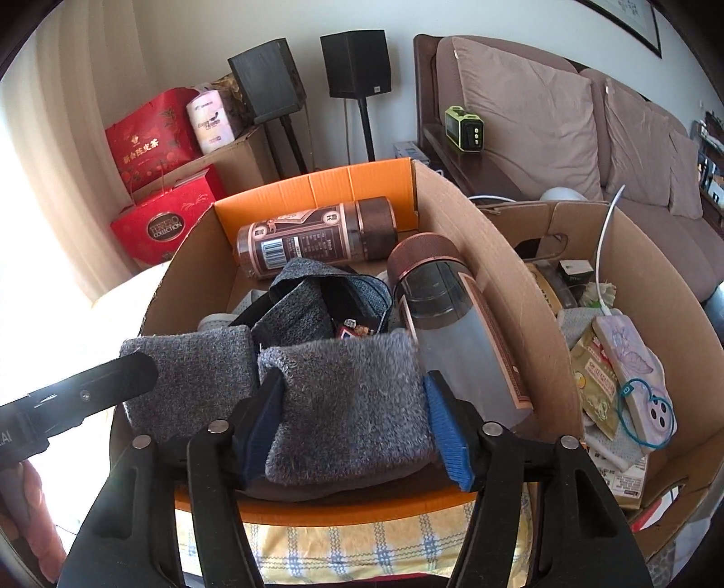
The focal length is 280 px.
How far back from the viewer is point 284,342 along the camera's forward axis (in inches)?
7.24

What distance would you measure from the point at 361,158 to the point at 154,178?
70.1 cm

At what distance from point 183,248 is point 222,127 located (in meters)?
0.525

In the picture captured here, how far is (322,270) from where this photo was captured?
0.207 metres

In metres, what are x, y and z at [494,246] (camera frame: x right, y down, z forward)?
(0.097, -0.038, 0.175)

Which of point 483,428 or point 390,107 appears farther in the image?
point 390,107

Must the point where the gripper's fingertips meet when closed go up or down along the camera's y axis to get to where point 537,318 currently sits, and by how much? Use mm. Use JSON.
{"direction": "up", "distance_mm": 27}

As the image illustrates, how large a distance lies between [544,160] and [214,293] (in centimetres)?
84.7

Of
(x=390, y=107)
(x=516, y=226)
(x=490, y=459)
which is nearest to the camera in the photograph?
(x=490, y=459)

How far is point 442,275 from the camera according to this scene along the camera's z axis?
0.603ft

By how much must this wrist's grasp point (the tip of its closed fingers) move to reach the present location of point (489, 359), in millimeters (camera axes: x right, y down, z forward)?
(73, -4, 8)

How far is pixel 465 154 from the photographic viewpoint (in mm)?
536

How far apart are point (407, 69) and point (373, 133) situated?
0.285 m

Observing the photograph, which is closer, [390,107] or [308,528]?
[308,528]

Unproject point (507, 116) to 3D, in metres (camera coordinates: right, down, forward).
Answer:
(0.417, -0.502, 0.553)

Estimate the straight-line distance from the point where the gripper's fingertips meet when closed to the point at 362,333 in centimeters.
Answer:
7.0

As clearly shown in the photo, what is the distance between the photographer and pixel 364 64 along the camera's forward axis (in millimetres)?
570

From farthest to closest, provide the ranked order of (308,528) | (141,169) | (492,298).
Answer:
(141,169) → (492,298) → (308,528)

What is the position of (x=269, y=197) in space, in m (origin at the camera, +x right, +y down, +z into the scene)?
(-0.094, -0.114, 0.284)

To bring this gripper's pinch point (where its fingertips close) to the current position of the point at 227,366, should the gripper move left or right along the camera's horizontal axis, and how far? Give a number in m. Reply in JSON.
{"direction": "left", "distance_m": 0.073}

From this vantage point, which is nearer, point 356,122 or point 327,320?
point 327,320

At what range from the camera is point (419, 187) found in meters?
0.284

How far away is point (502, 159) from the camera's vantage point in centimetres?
59.4

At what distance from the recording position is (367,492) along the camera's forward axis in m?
0.147

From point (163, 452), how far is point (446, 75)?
99.5 cm

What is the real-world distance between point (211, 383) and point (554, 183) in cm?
88.4

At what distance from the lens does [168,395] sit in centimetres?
12.6
